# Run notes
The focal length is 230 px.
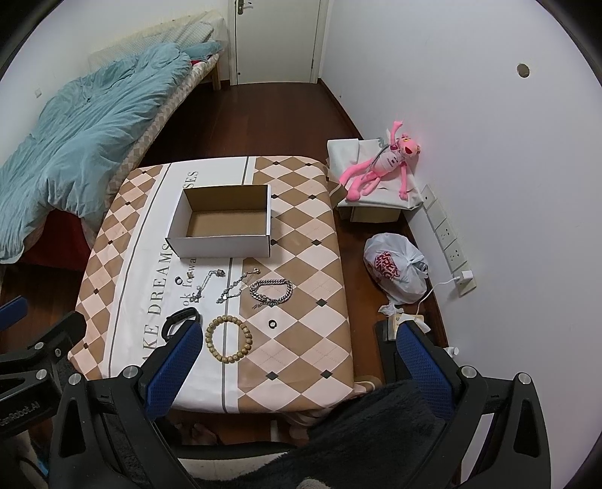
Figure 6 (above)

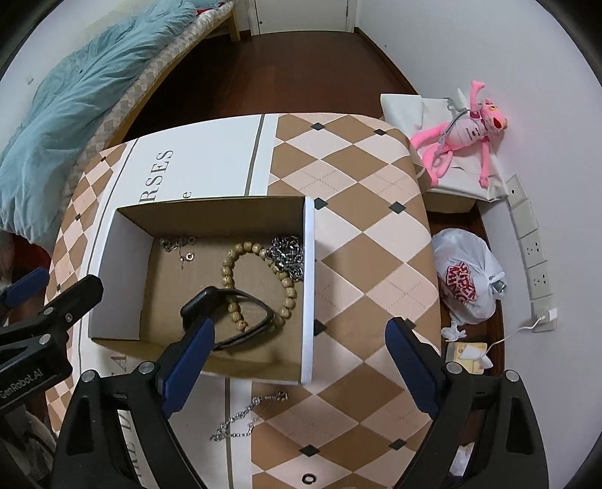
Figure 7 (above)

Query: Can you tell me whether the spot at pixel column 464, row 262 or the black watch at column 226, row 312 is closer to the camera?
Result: the black watch at column 226, row 312
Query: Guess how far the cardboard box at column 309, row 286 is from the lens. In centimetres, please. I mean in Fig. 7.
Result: approx. 13.2 centimeters
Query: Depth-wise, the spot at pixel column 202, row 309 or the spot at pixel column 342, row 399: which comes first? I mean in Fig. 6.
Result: the spot at pixel column 342, row 399
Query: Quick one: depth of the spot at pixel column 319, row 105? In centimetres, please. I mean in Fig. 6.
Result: approx. 169.9 centimeters
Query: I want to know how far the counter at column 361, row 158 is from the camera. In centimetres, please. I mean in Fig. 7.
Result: approx. 24.8 centimeters
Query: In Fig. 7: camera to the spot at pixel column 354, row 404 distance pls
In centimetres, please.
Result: approx. 16.8 centimeters
